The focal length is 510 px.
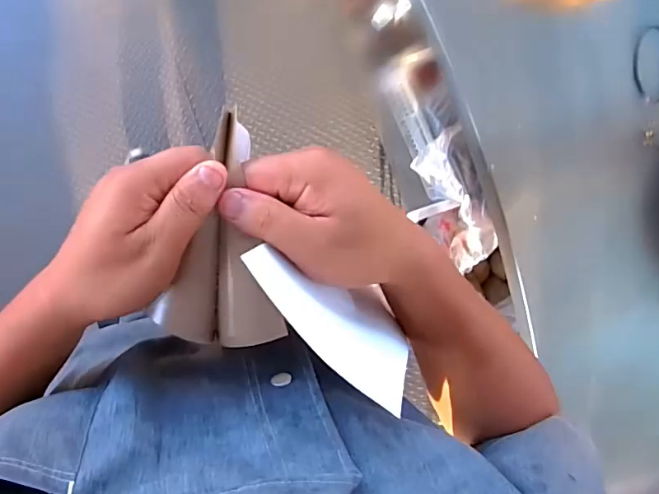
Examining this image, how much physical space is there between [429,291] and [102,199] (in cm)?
22.0

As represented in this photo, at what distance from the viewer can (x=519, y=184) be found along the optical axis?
83.5 cm

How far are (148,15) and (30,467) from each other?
146.5 cm

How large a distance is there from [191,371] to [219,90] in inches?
47.74

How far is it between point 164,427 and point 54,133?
1.391 metres

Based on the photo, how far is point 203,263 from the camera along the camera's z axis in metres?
0.316

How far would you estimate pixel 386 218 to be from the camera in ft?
1.039

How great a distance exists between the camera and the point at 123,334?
409 mm

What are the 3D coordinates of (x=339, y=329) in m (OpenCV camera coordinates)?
(0.006, 0.049, 0.300)

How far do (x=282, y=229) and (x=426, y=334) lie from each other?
0.155 metres

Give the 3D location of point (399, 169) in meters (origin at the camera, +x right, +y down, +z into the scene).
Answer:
(0.208, -0.222, 1.463)

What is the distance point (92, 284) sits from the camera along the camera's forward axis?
0.265 metres

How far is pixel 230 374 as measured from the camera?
349mm

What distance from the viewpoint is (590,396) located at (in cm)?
87.7

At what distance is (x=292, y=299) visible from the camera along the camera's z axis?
0.280 m

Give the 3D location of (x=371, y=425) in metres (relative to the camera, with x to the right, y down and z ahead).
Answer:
(0.031, 0.115, 0.317)

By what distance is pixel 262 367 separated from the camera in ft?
1.146
